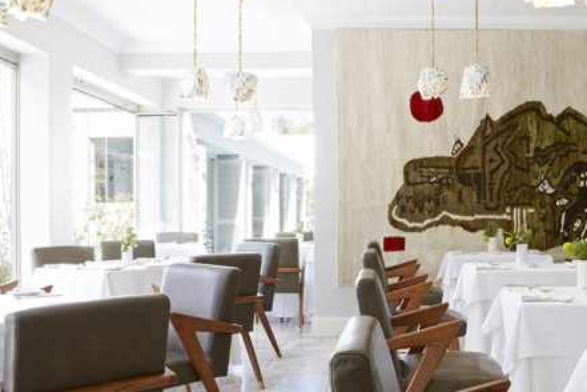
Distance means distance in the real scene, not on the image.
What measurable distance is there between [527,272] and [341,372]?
3518mm

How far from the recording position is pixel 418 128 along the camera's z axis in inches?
282

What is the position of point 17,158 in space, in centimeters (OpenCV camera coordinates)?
(-242, -32, 735)

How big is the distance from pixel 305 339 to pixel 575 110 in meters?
3.27

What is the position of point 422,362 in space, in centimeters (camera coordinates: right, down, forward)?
(50, 64, 294)

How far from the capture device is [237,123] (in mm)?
8313

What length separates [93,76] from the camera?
8267 mm

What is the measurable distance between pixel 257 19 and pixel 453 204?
2.55 metres

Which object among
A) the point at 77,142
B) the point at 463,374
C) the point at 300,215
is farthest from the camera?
the point at 300,215

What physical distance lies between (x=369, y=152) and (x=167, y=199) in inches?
152

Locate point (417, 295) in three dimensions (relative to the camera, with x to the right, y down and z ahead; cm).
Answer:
(75, 60, 467)

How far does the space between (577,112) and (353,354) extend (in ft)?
20.4

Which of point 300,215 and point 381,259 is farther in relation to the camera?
point 300,215

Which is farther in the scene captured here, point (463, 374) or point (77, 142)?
point (77, 142)

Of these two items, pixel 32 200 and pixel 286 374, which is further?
pixel 32 200

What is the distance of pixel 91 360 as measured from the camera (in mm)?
2371

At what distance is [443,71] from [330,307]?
2365 millimetres

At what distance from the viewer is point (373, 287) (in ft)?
9.81

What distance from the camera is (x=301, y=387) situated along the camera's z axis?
5002 millimetres

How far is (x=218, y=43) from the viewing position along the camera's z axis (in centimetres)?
866

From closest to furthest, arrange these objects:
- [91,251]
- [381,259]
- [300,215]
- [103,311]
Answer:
1. [103,311]
2. [381,259]
3. [91,251]
4. [300,215]

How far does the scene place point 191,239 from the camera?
9504 mm

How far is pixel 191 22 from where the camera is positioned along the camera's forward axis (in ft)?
25.8
